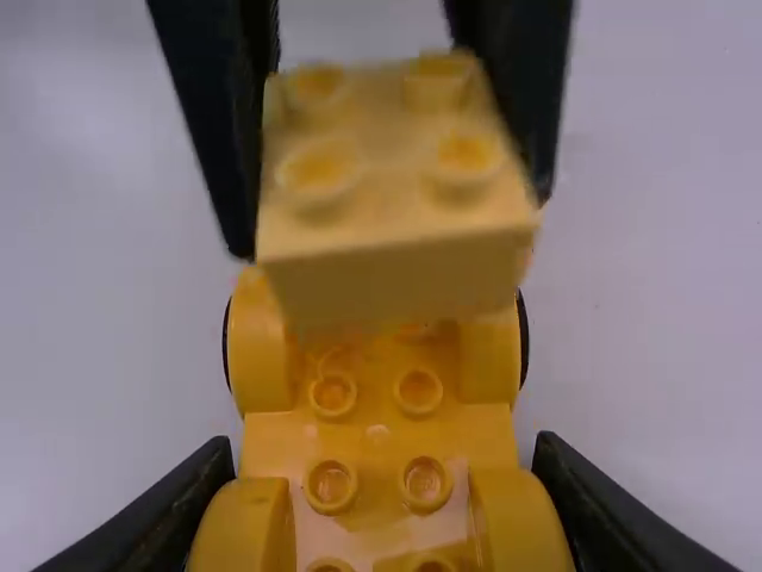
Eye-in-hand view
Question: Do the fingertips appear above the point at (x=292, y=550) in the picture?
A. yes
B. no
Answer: A

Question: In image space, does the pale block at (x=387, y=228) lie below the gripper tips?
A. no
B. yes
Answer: A

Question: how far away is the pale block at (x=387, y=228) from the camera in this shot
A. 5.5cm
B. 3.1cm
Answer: A

